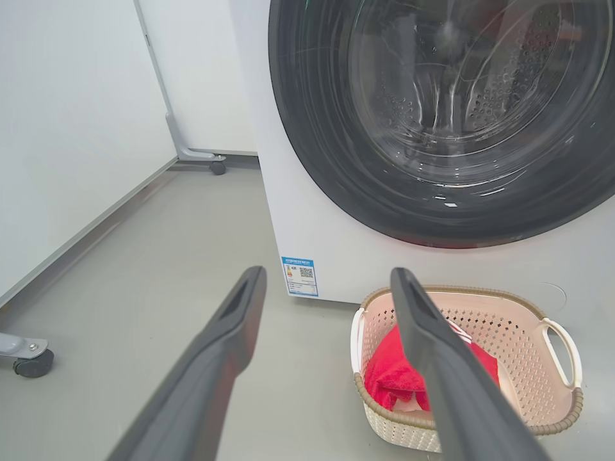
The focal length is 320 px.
**Report the depth value at the spot at (269, 423). I need it in centimetres. No need to be exact. Don't use digits.**
Fifty centimetres.

**What depth does the camera see the spot at (159, 224) at, in centimetres? No need to be exact. Don't use digits.**
One hundred three centimetres.

**which of the spot at (354, 386) and the spot at (156, 42) does the camera see from farther away**
The spot at (156, 42).

**Is the spot at (329, 379) out past 130 centimetres from the camera? Write 1 for yes and 0 for no.**
0

